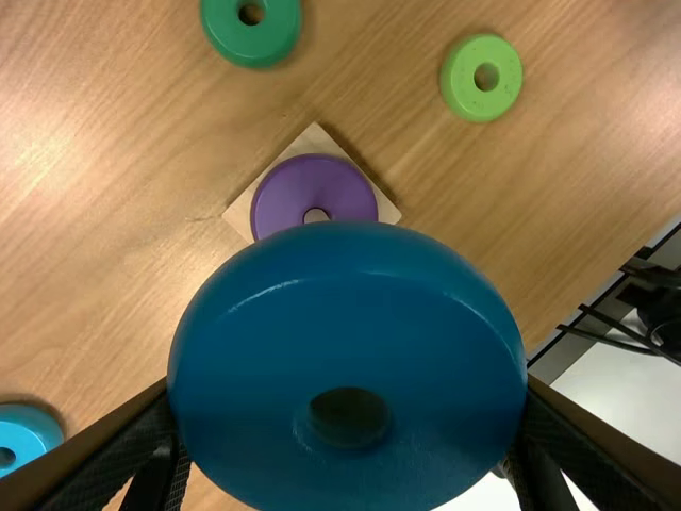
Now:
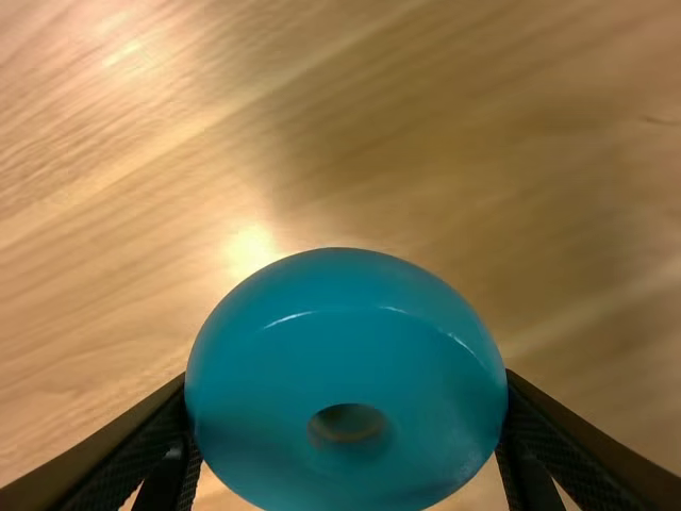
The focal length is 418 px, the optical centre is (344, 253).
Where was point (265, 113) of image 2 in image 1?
out of view
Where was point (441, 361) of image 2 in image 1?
moved
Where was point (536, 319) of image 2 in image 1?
hidden
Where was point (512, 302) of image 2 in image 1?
hidden
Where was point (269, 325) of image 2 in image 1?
moved
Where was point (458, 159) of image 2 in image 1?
[90, 282]
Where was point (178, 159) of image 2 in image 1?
out of view
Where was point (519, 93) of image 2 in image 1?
[107, 232]
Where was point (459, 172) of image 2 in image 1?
[95, 290]
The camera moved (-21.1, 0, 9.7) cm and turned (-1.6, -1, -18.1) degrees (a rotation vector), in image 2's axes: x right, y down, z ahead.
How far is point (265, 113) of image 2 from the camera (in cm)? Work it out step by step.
Match in image 1: out of view, so can't triangulate
Depth ~ 17.3 cm
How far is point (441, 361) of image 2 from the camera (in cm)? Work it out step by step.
Match in image 1: it moved, so can't triangulate
Depth ~ 7.3 cm
